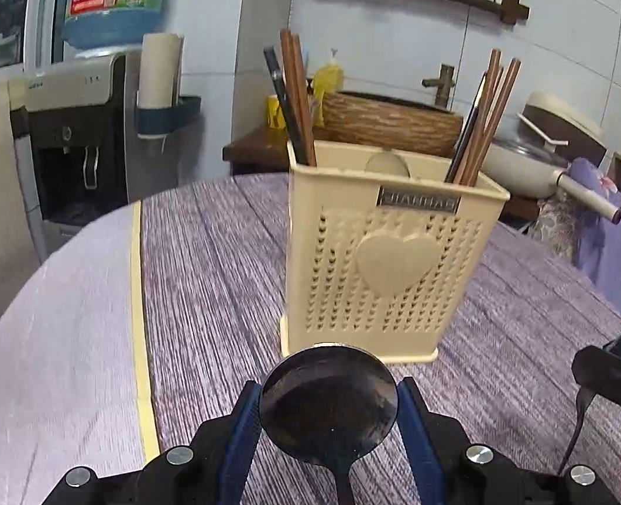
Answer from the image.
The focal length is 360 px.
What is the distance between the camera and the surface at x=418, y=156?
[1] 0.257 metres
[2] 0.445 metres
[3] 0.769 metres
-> 1
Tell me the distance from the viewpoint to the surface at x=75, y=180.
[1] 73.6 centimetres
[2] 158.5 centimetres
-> 1
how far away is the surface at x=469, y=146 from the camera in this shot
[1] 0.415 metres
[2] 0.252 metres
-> 2
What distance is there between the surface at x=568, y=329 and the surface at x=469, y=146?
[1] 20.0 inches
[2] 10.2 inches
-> 2
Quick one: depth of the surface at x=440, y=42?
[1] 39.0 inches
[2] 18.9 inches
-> 1
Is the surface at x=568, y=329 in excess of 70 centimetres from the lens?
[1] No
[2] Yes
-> 1
